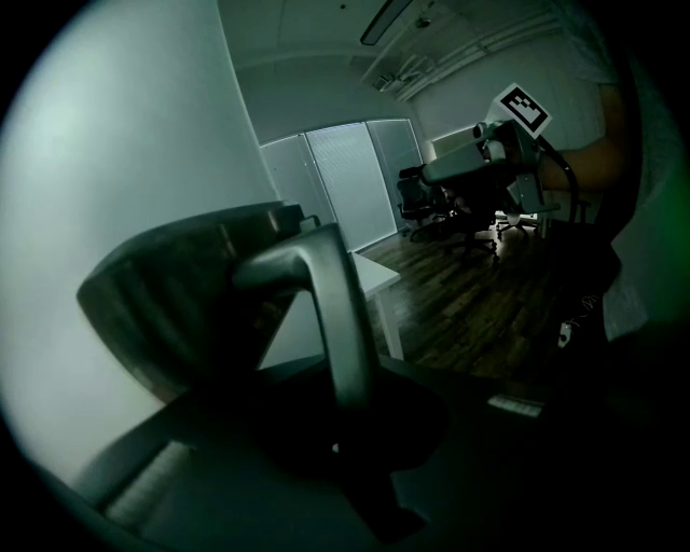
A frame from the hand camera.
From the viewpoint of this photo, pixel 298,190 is 236 centimetres away.
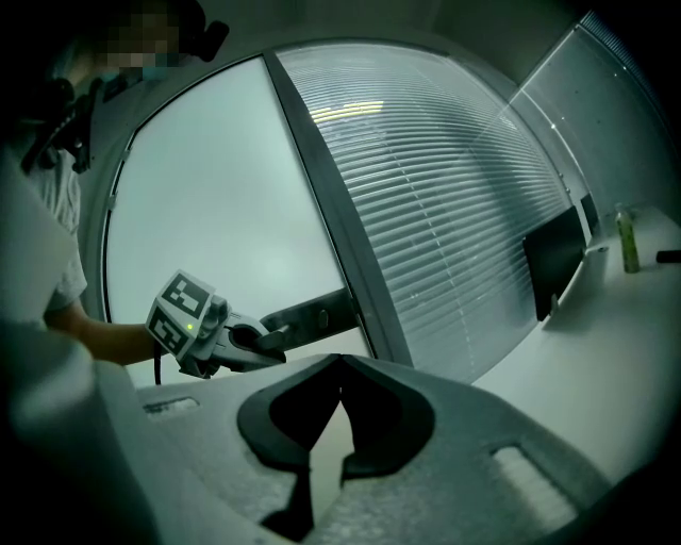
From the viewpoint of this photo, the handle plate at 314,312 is 29 centimetres away.
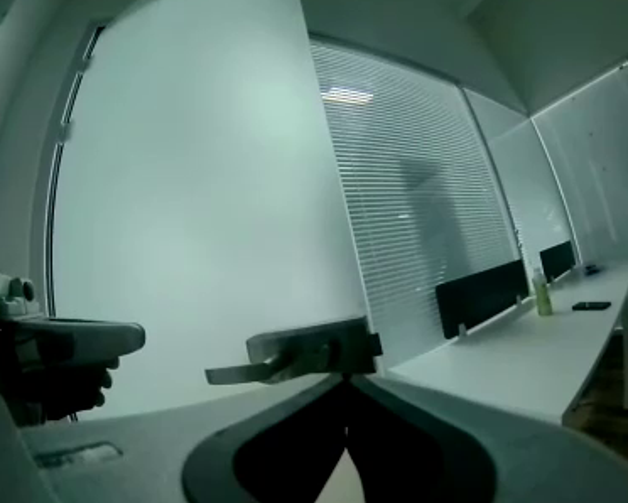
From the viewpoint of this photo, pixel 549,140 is 173 centimetres away.
